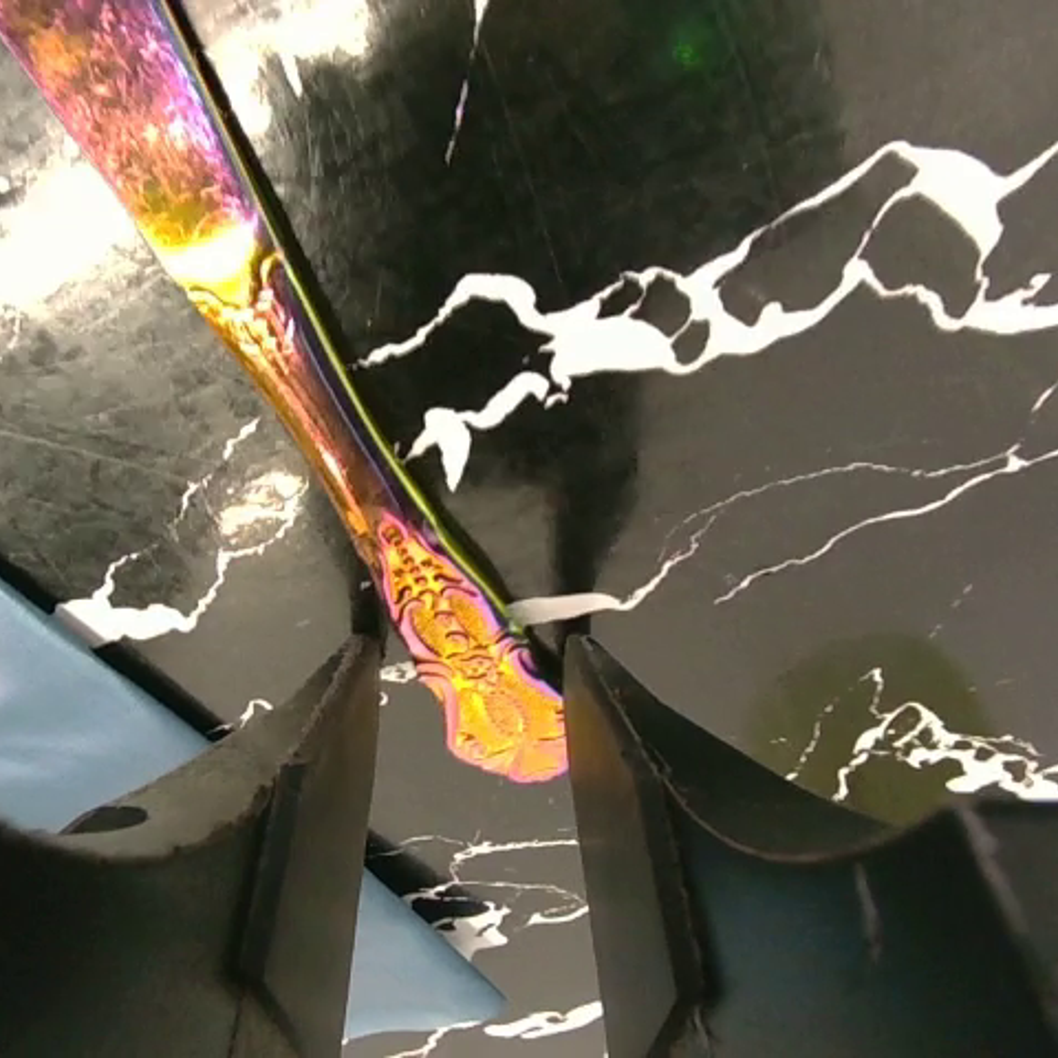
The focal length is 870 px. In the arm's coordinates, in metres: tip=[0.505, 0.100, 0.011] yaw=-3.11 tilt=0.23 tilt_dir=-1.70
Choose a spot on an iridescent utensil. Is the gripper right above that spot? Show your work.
Iridescent utensil: pixel (120, 71)
Spot straight below the gripper: (467, 648)
Offset right in the image: about -0.036 m
Offset up in the image: about 0.090 m
Image right, in the arm's axes = (cos(yaw), sin(yaw)) = (cos(-3.11), sin(-3.11)) = (-1.000, -0.032)
Image up, in the arm's axes = (-sin(yaw), cos(yaw)) = (0.032, -1.000)
Move = offset right * image right + offset up * image up = -0.036 * (-1.000, -0.032) + 0.090 * (0.032, -1.000) = (0.039, -0.089) m
New position = tip + move = (0.505, 0.100) + (0.039, -0.089) = (0.544, 0.011) m
Distance to move = sqrt(0.039^2 + (-0.089)^2) = 0.097 m
Lined up (within 0.02 m)? 0.097 >= 0.02, so no
